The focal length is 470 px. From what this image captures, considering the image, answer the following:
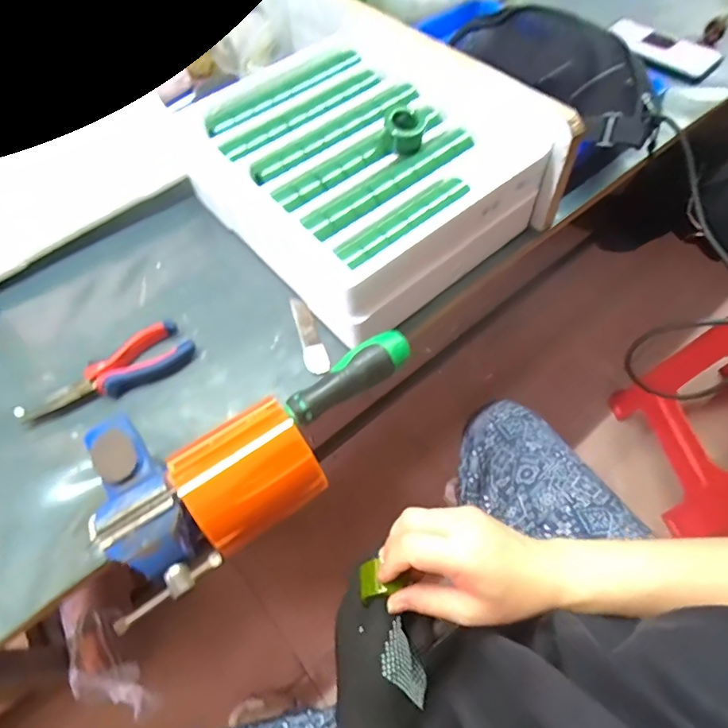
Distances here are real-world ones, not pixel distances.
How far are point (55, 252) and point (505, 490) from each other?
59.5cm

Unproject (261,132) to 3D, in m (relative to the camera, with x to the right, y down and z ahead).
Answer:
(-0.109, -0.245, 0.494)

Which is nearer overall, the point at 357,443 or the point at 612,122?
the point at 612,122

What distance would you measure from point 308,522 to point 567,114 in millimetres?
980

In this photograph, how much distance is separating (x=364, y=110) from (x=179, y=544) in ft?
1.485

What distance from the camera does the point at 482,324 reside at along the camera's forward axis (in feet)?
4.307

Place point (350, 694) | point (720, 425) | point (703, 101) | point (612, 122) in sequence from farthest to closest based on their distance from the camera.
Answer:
point (720, 425), point (703, 101), point (612, 122), point (350, 694)

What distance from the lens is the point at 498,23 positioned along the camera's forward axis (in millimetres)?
581

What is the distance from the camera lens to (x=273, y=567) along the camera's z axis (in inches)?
40.90

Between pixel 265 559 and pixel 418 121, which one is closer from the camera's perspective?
pixel 418 121

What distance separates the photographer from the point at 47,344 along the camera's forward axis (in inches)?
18.85

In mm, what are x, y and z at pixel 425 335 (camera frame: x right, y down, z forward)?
(168, -77, 1274)

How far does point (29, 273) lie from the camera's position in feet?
1.703

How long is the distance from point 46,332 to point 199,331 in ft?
0.530

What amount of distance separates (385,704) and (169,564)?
179 mm

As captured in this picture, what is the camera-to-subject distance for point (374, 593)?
0.364 m

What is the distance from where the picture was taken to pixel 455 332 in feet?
4.210

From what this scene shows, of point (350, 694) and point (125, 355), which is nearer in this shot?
point (350, 694)

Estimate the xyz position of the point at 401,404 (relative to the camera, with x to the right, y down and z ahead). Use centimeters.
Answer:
(10.4, 11.0, 128.6)

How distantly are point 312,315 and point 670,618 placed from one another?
1.205 ft

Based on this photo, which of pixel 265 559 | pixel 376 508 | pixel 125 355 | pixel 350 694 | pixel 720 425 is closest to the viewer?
pixel 350 694

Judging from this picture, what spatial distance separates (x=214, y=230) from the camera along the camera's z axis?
54.7 cm

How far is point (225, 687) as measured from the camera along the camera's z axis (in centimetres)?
91.5
